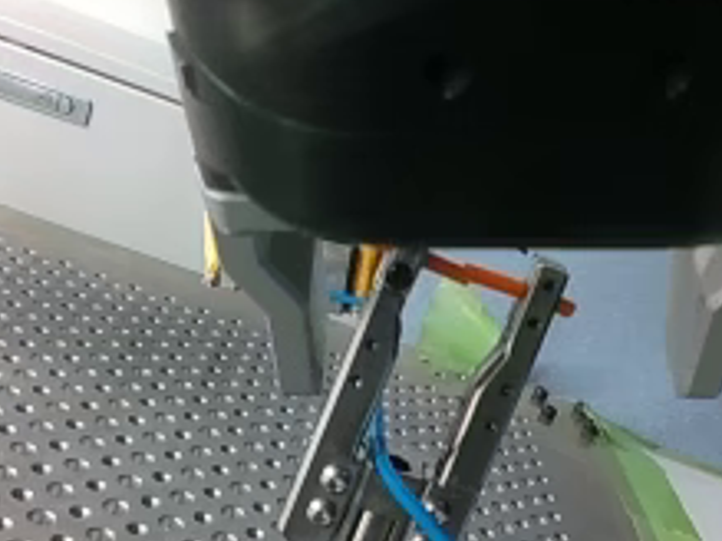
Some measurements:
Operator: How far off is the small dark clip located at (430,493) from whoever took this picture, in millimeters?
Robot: ~177 mm.
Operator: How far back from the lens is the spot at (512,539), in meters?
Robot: ~0.439 m.
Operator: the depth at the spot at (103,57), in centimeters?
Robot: ~105.7 cm.
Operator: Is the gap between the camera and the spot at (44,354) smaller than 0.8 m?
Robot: Yes.
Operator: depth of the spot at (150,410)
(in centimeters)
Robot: ~44.1 cm.
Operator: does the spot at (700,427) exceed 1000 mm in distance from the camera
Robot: No.
